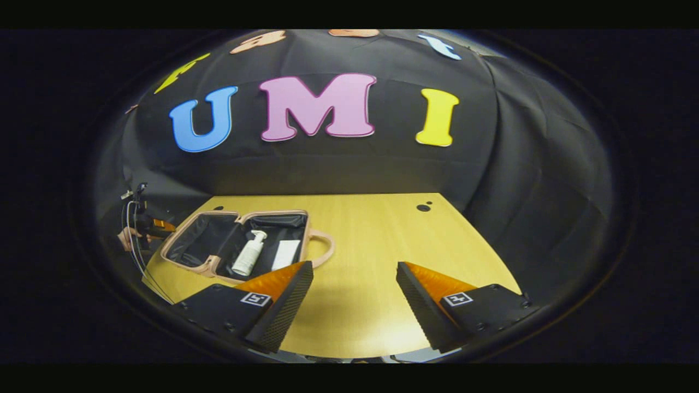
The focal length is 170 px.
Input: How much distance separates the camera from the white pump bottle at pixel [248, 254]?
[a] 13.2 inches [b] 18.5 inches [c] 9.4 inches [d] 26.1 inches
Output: a
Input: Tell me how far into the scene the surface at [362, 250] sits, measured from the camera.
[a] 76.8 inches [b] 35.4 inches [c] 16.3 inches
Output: c
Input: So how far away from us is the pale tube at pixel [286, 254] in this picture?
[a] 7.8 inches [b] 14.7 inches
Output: b
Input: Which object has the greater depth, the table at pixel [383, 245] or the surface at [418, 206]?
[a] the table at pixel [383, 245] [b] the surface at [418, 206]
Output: b
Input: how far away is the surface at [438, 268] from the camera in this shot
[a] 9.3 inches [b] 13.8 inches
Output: b
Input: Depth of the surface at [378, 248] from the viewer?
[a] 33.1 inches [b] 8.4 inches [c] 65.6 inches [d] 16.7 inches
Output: d
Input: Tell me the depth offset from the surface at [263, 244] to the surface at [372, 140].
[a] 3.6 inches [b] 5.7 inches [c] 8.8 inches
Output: a
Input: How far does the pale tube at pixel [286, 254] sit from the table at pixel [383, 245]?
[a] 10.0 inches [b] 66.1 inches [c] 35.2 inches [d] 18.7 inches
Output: a
